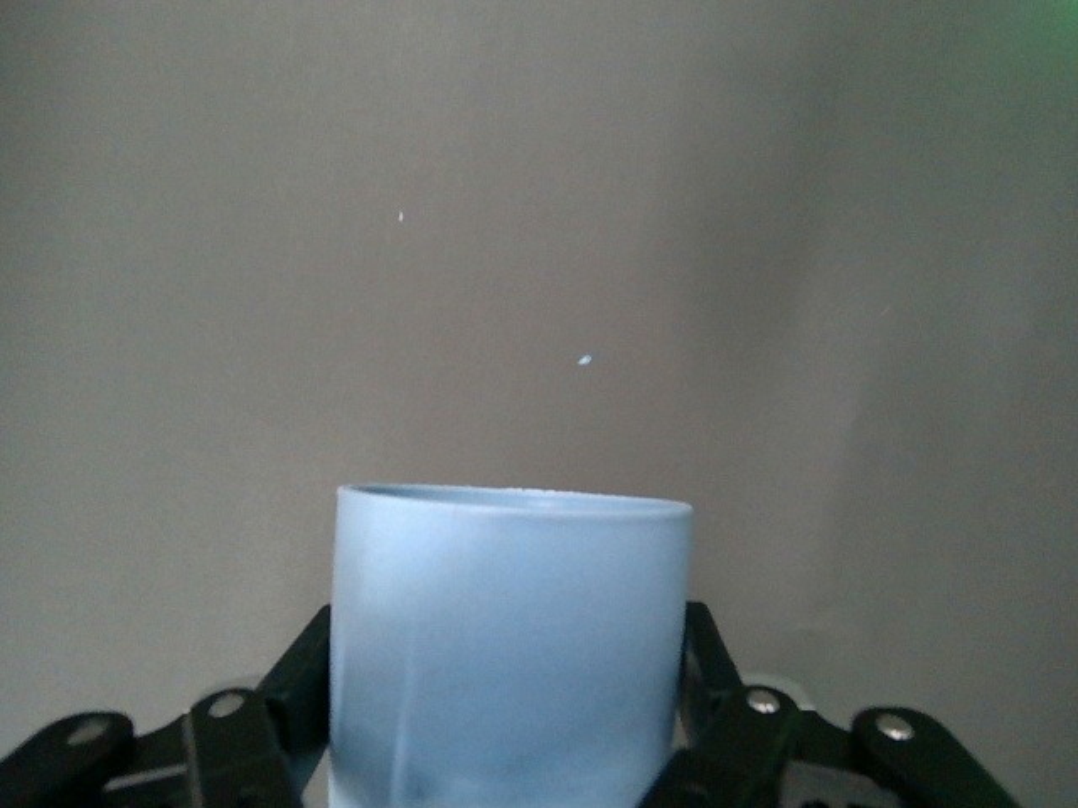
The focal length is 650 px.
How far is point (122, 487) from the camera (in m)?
0.456
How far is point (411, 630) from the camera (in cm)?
11.9
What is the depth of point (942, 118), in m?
0.449
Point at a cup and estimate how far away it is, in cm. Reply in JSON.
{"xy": [511, 618], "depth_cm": 11.6}
